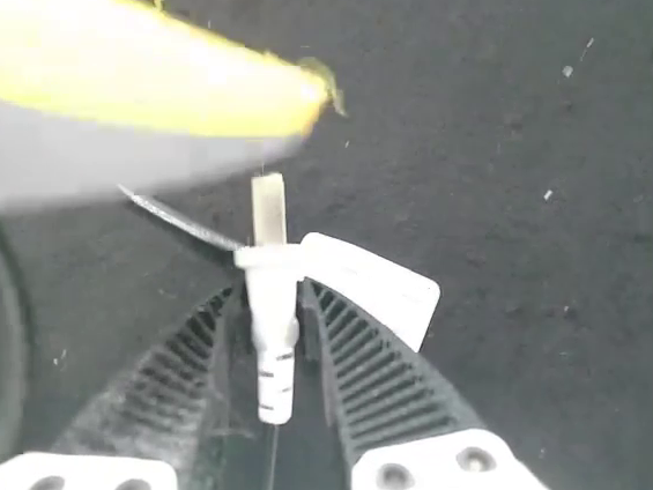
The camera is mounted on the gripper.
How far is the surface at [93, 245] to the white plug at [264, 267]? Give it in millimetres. About 92 millimetres
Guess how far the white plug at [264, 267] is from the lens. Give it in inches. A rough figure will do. About 5 inches
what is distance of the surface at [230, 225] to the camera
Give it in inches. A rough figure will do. About 8 inches
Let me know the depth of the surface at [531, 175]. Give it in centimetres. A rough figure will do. About 21 centimetres
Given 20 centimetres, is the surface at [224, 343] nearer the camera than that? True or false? True
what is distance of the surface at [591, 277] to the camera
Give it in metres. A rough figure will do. About 0.20 metres
